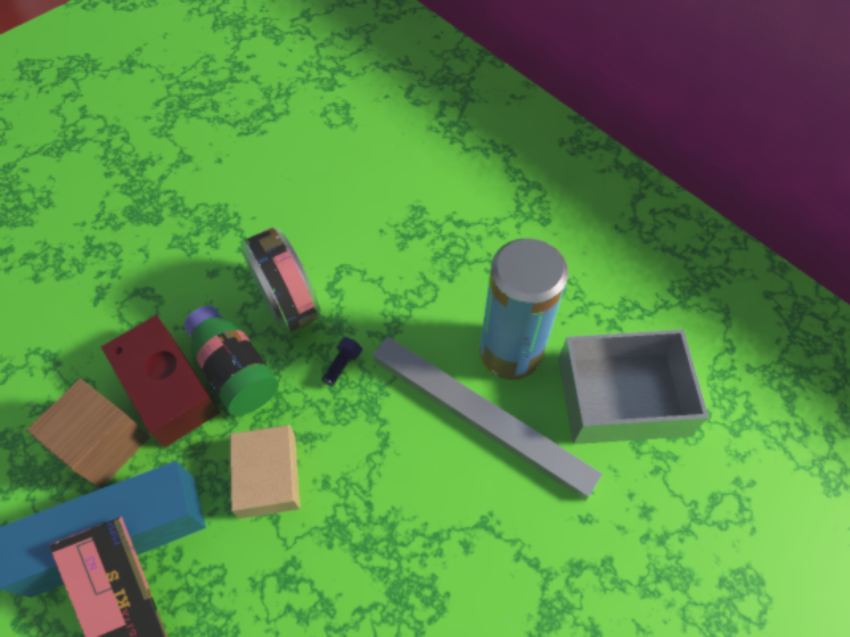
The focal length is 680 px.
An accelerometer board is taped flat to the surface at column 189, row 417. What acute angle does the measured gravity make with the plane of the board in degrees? Around 1 degree
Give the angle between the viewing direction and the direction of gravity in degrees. Around 29 degrees
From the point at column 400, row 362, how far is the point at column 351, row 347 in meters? Around 0.043 meters
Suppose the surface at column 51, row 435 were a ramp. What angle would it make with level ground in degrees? Around 0 degrees
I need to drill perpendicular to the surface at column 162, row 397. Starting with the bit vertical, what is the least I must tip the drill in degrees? Around 0 degrees
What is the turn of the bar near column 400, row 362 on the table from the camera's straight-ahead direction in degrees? Around 54 degrees
